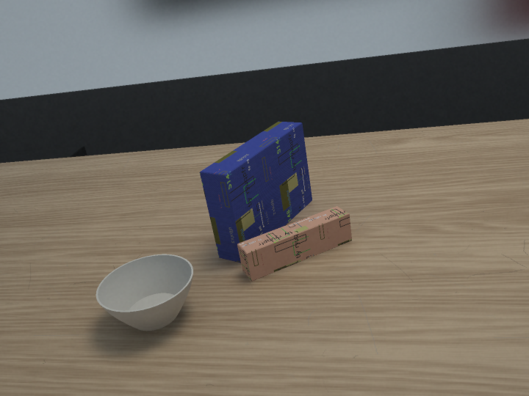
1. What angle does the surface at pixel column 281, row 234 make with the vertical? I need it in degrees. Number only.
89
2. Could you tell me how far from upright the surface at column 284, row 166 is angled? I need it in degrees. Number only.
0
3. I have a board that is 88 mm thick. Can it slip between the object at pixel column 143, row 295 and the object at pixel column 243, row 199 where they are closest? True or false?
false
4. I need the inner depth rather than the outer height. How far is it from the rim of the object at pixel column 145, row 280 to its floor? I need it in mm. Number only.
31
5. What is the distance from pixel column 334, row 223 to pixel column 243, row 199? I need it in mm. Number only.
93
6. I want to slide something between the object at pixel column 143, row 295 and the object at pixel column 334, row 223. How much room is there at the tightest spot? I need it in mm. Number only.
51
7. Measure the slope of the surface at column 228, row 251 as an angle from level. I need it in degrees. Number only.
90
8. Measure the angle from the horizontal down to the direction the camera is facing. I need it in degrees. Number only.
25
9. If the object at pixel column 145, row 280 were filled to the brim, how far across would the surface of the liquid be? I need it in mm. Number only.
82
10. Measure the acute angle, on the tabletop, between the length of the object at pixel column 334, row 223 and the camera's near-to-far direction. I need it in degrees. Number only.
69
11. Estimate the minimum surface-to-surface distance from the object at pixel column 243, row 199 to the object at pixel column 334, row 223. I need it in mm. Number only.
11
